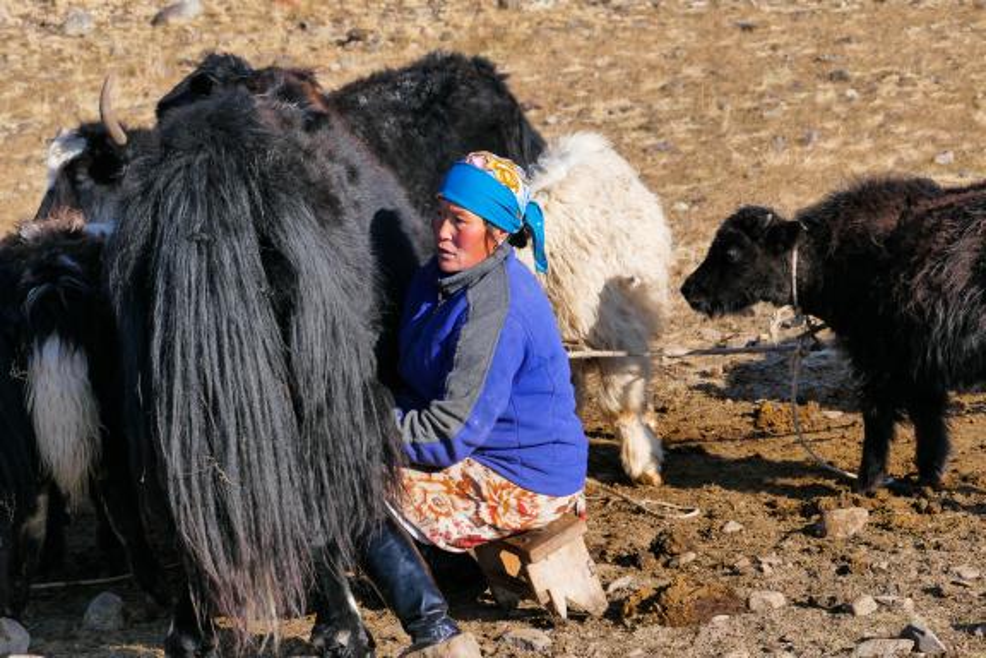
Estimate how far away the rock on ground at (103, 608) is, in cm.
898.4
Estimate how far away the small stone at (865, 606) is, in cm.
828.1
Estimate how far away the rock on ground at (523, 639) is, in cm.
814.1
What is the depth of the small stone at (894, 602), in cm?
840.6
